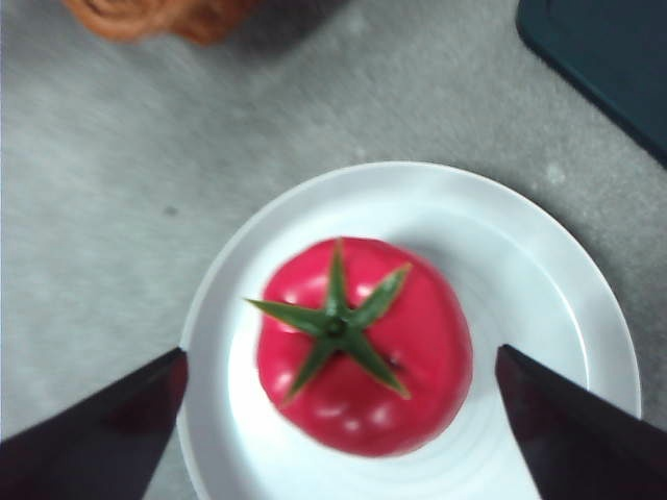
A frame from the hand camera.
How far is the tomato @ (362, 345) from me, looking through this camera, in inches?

6.1 inches

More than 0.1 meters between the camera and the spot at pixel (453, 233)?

yes

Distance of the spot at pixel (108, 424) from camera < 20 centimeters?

yes

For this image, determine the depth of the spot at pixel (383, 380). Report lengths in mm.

148 millimeters

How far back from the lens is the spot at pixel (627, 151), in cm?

20.4 centimeters

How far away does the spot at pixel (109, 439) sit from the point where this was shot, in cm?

8.9 centimeters

